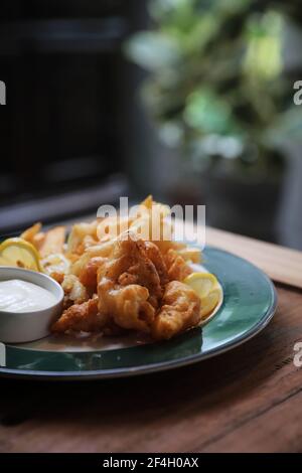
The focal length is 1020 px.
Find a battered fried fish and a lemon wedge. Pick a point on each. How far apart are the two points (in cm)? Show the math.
Battered fried fish: at (131, 284), depth ≈ 82.3 cm
Lemon wedge: at (205, 291), depth ≈ 87.3 cm
Gap across the image ≈ 6.4 cm
Depth gap = 87.3 − 82.3 = 5.0 cm
Distance = √(gap across the image² + depth gap²) = √(6.4² + 5.0²) = 8.1 cm
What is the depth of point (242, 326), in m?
0.82
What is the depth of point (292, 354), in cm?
83.6
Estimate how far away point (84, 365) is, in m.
0.77
